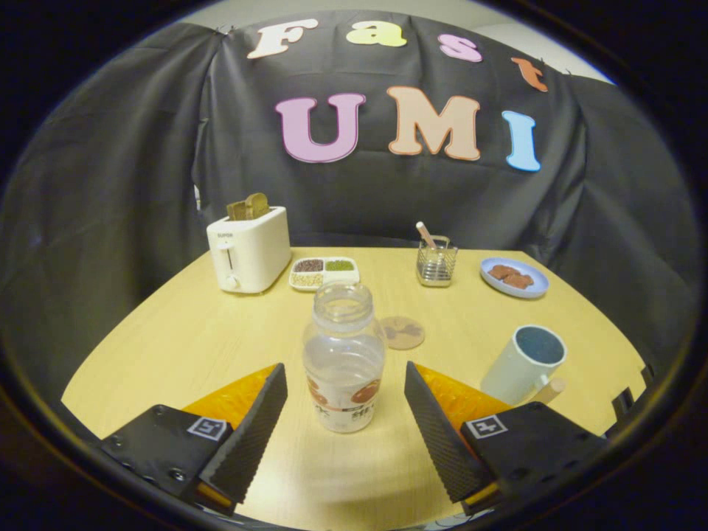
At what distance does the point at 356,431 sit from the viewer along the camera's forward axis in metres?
0.19

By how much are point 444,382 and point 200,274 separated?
64.1 centimetres

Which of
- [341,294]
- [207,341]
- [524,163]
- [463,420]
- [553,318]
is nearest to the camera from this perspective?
[463,420]

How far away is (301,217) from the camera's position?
2.697 feet

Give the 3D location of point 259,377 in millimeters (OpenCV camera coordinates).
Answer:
(-53, 70, 113)

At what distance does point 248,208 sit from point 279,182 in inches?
14.22

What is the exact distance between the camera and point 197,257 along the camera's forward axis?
790 millimetres

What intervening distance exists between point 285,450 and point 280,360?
147mm

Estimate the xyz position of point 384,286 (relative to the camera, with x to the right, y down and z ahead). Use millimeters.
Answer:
(65, 51, 506)

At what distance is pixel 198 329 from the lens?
0.34 meters

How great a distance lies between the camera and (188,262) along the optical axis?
29.72 inches

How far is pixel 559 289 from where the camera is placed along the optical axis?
486 millimetres

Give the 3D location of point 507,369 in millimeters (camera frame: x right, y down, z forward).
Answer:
(161, 123, 191)

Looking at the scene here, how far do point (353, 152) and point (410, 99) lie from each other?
0.31m

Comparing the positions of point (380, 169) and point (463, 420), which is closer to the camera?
point (463, 420)

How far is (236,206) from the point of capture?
0.45m

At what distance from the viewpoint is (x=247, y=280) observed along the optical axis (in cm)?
43.5

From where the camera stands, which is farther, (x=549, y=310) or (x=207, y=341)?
(x=549, y=310)

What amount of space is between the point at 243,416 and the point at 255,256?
38.6cm

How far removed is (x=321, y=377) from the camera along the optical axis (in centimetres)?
14.3

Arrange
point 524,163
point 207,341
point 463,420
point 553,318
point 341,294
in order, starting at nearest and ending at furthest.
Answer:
point 463,420 → point 341,294 → point 207,341 → point 553,318 → point 524,163

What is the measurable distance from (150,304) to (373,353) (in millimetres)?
546

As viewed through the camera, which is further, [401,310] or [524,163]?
[524,163]
